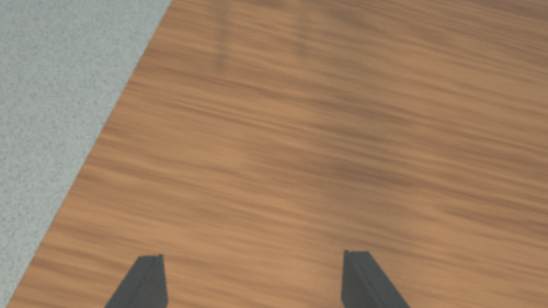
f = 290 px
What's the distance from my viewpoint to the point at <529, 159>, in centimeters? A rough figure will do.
Approximately 34cm.
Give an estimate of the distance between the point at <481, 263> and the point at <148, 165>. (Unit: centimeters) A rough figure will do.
~31cm
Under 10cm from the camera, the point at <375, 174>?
no
